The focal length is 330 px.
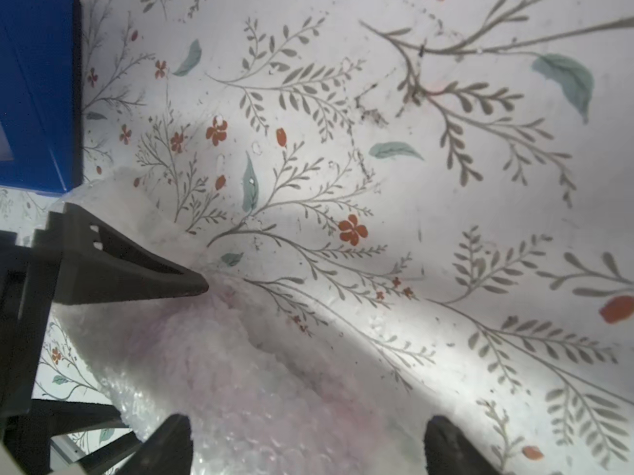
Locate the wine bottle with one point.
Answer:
(300,394)

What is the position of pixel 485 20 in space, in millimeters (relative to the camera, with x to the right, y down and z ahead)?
(66, -80, 134)

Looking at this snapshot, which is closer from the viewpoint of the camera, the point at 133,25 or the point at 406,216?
the point at 406,216

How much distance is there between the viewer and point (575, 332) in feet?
0.401

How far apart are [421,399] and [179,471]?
0.105 metres

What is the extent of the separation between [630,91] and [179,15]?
235 millimetres

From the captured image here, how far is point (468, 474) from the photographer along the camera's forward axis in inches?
2.79

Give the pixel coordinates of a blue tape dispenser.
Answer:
(15, 81)

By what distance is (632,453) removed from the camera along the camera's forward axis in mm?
115

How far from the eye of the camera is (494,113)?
0.133 m

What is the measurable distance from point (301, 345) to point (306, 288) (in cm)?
2.9

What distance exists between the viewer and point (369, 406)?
158 millimetres

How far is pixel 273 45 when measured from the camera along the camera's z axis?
0.181 m

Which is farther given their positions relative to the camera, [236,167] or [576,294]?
[236,167]

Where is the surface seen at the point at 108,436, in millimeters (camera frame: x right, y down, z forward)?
(-177, 157, 266)

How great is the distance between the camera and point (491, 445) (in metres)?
0.135

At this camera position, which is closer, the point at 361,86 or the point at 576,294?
the point at 576,294

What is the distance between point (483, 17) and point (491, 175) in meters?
0.058

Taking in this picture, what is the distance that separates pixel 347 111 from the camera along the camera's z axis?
16.1cm
